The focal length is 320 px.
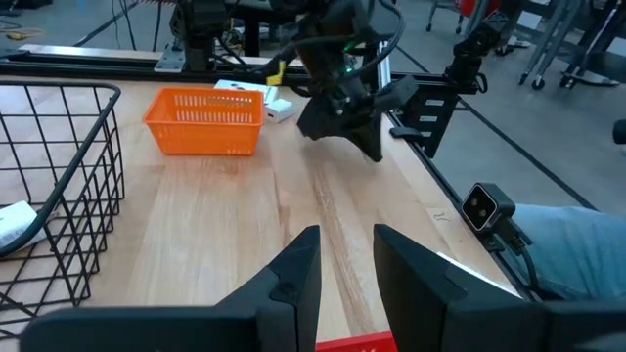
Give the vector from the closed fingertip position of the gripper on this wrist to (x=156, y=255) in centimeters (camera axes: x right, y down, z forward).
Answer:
(-16.4, 5.5, 19.5)

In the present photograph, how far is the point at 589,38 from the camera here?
10.193 feet

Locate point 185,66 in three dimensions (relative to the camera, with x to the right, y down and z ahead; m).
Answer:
(-0.261, -0.227, 0.632)

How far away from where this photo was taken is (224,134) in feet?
1.38

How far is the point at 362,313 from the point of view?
28.3 centimetres

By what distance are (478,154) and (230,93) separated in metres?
2.15

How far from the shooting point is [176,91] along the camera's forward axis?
0.48 m

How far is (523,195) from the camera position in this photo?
188.7 cm

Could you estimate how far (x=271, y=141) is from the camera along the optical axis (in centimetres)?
49.3

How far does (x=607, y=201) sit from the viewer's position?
1919mm

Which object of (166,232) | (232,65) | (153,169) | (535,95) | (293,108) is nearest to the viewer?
(166,232)

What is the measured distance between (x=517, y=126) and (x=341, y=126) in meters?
2.80

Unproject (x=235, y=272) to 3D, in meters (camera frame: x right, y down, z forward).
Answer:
(-0.076, 0.089, 0.301)

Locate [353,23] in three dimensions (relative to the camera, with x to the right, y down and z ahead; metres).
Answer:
(0.041, -0.167, 0.338)

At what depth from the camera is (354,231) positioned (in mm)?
362

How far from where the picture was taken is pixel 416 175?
0.47 metres

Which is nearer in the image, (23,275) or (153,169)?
(23,275)

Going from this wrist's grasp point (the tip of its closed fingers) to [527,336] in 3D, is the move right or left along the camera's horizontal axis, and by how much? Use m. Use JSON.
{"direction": "right", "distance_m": 0.016}

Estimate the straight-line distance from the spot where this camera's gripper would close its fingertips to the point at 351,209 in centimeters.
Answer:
28.3

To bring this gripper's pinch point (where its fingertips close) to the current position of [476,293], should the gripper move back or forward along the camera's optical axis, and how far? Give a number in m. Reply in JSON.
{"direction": "back", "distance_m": 0.049}

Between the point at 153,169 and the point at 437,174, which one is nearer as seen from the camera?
the point at 153,169

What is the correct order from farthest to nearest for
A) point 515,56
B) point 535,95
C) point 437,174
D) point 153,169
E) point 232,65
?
point 515,56 → point 535,95 → point 232,65 → point 437,174 → point 153,169

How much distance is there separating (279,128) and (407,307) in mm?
472

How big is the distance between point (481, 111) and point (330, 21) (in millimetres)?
2888

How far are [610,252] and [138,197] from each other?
875mm

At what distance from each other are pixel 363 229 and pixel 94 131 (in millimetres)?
275

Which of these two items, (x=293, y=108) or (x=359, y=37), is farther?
(x=293, y=108)
